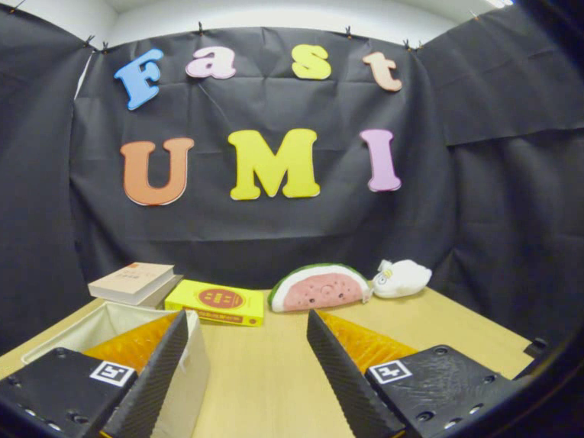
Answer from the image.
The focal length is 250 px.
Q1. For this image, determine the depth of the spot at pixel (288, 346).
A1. Roughly 19.1 in from the viewpoint.

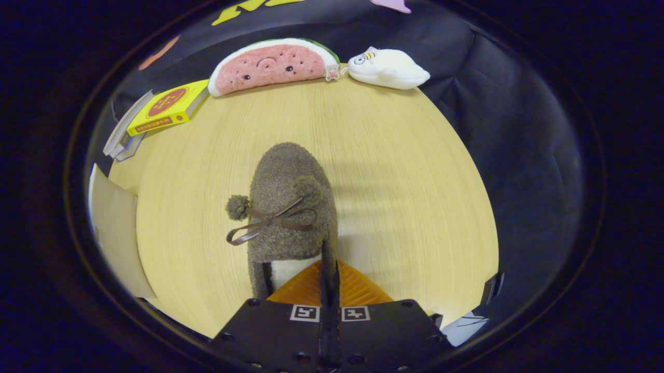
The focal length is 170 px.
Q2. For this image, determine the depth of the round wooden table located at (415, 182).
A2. Roughly 8.9 in from the viewpoint.

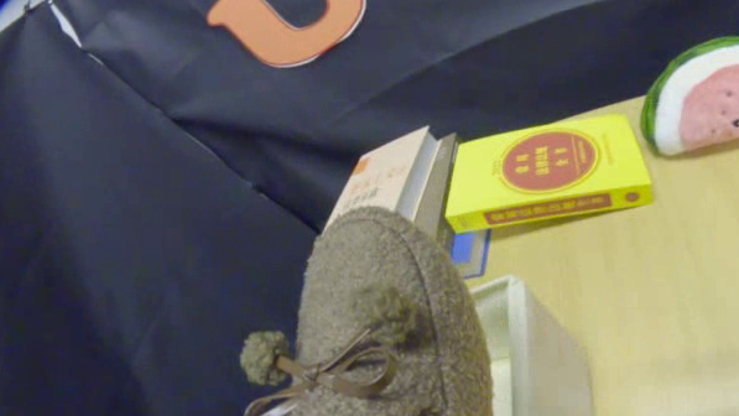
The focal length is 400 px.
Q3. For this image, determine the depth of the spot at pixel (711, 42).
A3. Roughly 13.3 in from the viewpoint.

